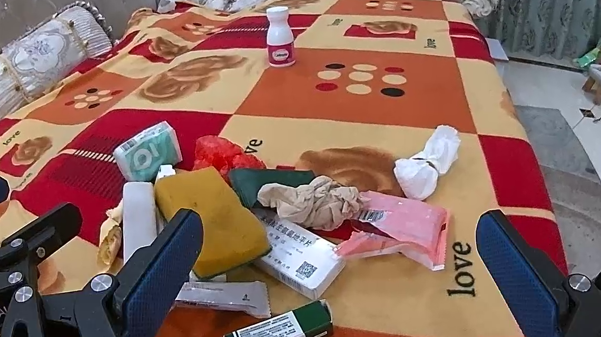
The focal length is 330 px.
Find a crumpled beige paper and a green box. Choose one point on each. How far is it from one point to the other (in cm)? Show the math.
Crumpled beige paper: pixel (319, 200), depth ≈ 26.4 cm
Green box: pixel (279, 332), depth ≈ 18.2 cm
Gap in the image plane ≈ 7.8 cm
Depth gap = 26.4 - 18.2 = 8.2 cm
Total distance = √(gap in the image plane² + depth gap²) = √(7.8² + 8.2²) = 11.3 cm
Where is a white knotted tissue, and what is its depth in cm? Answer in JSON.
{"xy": [427, 163], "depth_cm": 31.7}
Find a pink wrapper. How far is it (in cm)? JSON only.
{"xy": [406, 221], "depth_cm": 26.2}
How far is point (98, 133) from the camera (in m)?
0.421
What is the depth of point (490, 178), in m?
0.326
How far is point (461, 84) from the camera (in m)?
0.508
